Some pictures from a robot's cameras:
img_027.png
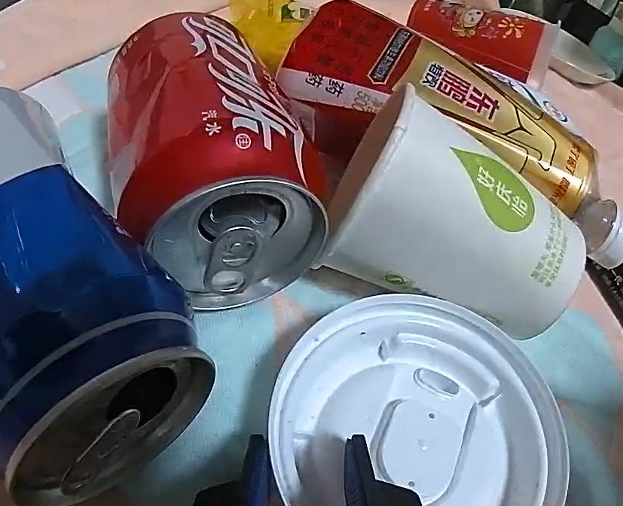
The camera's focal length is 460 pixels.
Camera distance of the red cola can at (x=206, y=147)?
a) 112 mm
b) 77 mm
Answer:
a
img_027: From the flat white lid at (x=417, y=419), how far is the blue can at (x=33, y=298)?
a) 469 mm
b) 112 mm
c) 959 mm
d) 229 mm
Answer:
b
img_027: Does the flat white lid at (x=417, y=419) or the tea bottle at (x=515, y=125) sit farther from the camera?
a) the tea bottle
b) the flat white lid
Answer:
a
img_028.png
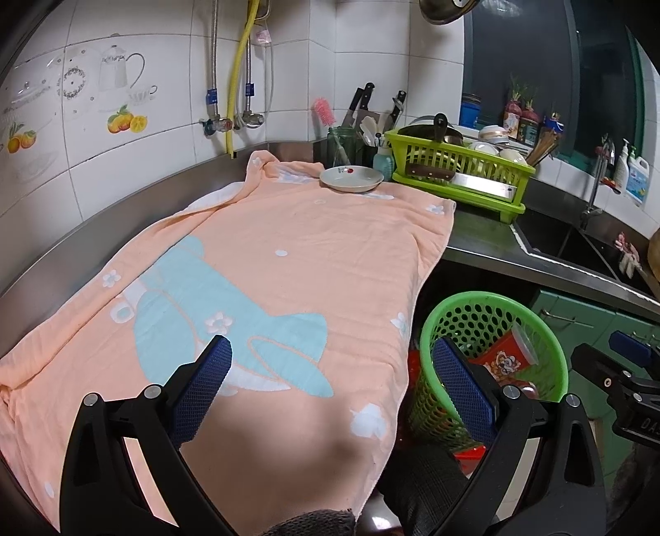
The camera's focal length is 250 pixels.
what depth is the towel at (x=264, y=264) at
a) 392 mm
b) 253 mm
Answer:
a
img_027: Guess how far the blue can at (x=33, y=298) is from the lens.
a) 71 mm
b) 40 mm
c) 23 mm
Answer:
a
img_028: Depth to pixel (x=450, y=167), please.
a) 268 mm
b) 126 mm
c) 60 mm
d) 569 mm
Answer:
d
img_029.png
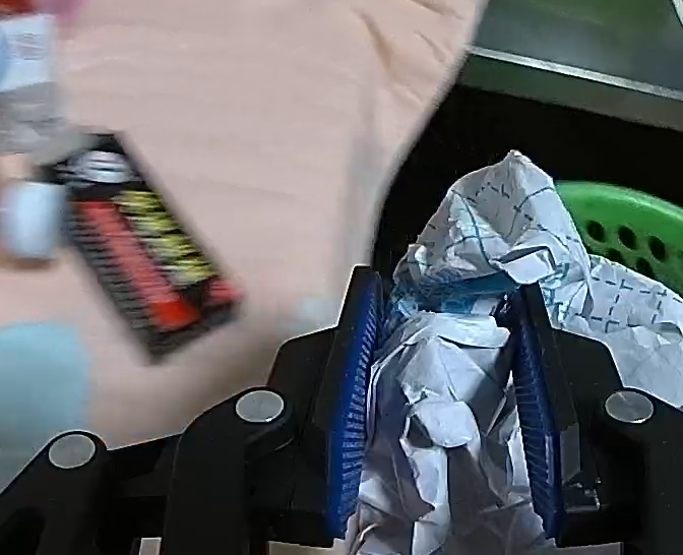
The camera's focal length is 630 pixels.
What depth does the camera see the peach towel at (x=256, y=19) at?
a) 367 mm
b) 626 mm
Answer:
a
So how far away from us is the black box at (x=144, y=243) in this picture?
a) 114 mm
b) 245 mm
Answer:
b
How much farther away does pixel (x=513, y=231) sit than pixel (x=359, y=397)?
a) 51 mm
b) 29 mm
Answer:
b
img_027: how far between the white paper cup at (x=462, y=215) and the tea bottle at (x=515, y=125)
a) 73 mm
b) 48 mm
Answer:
a
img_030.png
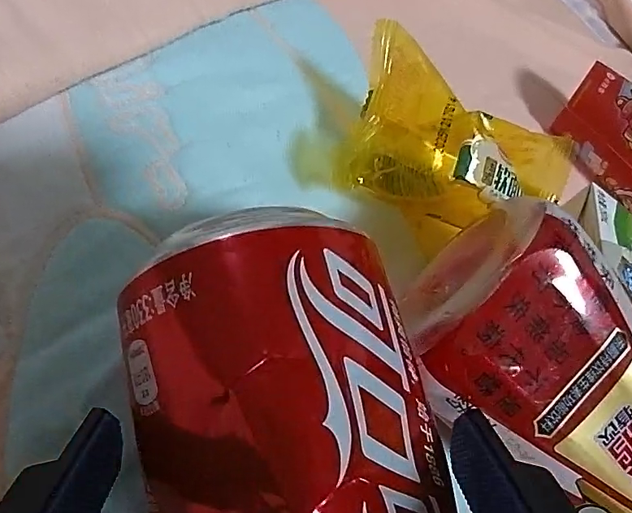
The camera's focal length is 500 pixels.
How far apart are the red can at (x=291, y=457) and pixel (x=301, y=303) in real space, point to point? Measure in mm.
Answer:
27 mm.
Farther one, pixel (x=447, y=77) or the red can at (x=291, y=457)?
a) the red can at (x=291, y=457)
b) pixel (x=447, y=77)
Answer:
b
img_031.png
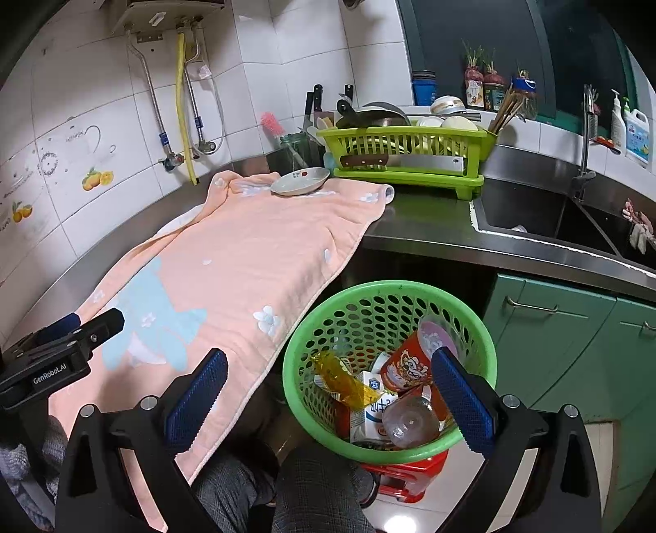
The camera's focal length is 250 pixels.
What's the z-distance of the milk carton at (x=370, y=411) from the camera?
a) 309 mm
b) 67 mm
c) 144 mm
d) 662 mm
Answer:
a
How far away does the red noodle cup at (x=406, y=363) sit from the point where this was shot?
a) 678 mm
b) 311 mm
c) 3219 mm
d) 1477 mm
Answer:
b
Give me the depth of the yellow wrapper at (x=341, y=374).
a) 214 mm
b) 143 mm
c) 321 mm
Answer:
c
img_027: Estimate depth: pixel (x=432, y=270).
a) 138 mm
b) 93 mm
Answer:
a
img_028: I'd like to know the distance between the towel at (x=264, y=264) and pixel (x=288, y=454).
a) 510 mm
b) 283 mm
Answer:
b
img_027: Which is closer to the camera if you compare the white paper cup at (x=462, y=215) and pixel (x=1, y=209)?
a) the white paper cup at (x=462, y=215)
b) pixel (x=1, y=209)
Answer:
b
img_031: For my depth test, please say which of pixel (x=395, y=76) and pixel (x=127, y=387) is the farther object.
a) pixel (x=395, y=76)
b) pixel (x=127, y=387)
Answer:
a
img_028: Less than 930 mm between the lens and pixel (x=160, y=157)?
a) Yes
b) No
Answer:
a
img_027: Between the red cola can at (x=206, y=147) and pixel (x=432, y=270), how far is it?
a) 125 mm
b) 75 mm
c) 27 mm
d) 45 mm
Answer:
b
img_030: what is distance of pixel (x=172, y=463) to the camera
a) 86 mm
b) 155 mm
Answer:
a
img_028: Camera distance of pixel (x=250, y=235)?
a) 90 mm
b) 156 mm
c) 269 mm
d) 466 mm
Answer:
d
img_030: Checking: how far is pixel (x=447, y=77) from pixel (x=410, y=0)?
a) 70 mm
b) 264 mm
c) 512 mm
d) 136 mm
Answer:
a
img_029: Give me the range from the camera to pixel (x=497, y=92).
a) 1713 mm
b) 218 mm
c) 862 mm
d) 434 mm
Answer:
d
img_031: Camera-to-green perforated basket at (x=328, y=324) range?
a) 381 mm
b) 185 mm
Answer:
a
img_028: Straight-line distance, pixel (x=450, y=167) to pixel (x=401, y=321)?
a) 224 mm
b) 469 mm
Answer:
b
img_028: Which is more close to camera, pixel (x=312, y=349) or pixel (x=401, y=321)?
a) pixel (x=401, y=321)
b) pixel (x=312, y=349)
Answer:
b
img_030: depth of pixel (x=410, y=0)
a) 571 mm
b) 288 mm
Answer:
b
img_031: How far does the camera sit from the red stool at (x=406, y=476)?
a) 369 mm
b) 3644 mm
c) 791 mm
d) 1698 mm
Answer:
a
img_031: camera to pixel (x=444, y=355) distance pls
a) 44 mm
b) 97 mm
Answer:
b
